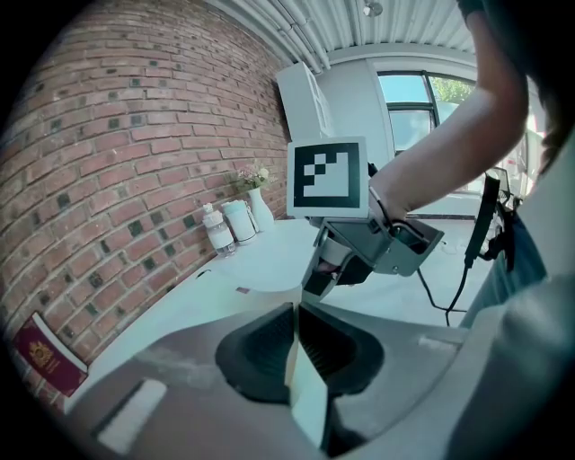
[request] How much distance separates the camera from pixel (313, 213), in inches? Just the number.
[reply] 4.5
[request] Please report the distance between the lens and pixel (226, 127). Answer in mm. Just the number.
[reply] 522
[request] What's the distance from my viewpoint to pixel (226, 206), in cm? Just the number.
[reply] 47.1
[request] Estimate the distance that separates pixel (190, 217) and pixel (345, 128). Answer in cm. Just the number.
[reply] 208.2
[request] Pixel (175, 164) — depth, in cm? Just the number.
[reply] 35.9
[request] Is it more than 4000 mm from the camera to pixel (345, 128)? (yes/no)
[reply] No.
